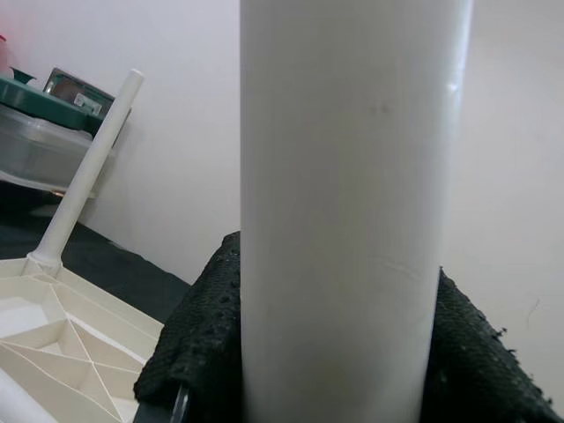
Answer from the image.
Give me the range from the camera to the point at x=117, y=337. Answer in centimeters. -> 56.1 cm
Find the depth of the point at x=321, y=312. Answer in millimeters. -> 56 mm
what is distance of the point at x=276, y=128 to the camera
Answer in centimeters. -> 6.2 cm
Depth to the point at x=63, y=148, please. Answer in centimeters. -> 86.9 cm
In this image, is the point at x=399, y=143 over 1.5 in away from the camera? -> Yes
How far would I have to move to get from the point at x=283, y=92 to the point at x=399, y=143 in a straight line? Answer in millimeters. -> 21 mm
